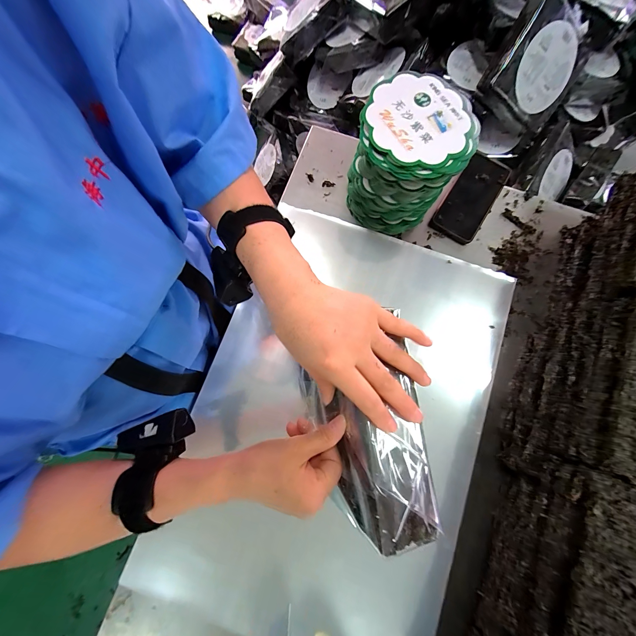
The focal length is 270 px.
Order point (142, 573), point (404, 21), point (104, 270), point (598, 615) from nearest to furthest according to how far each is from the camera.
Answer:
1. point (104, 270)
2. point (598, 615)
3. point (142, 573)
4. point (404, 21)

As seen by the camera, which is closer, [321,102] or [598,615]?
[598,615]

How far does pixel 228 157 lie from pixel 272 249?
0.344 ft

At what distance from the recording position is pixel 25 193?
0.154 m

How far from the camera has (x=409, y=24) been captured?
0.665 metres

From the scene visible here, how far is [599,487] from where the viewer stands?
27.7cm

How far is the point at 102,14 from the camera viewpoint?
0.488ft

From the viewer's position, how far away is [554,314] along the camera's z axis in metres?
0.435

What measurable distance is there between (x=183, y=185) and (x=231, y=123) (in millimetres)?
76

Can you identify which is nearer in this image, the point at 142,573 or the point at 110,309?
the point at 110,309

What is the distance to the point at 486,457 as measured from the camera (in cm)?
41.4

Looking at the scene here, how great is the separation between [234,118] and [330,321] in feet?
0.728

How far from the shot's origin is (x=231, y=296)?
0.932 ft

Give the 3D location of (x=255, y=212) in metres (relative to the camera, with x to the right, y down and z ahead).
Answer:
(-0.060, -0.100, 0.258)

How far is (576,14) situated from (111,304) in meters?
1.021

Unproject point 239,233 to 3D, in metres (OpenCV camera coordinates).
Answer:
(-0.072, -0.078, 0.250)

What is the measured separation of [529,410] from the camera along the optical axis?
0.375m

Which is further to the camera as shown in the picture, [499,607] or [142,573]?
[142,573]

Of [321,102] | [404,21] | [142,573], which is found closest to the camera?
[142,573]

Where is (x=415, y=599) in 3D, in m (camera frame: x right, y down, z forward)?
(0.145, 0.419, 0.403)

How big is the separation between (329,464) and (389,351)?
0.121 metres

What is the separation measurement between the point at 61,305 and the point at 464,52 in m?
0.930

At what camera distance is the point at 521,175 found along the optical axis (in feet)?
2.238
